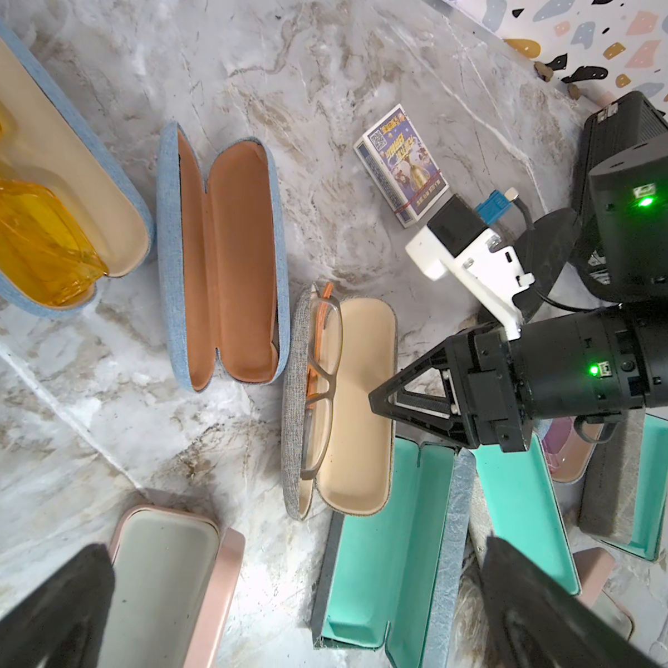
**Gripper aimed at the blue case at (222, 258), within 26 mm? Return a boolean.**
false

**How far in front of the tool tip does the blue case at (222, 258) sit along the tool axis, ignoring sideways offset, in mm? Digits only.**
207

